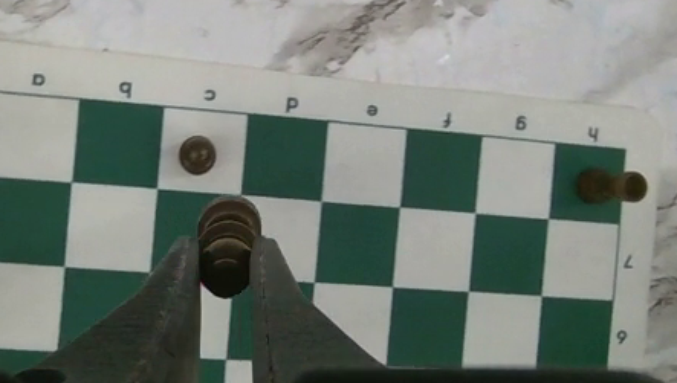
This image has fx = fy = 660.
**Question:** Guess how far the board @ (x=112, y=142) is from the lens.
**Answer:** Approx. 28.1 centimeters.

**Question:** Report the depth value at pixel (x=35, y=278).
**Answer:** Approx. 27.5 centimeters.

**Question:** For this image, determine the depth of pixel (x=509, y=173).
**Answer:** Approx. 32.5 centimeters.

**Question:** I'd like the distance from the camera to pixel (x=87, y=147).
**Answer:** Approx. 27.9 centimeters.

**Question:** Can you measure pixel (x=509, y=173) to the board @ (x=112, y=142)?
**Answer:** Approx. 18.5 centimeters.

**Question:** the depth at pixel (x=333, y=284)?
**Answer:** Approx. 30.6 centimeters.

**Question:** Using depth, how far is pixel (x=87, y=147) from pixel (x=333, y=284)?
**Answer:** Approx. 12.6 centimeters.

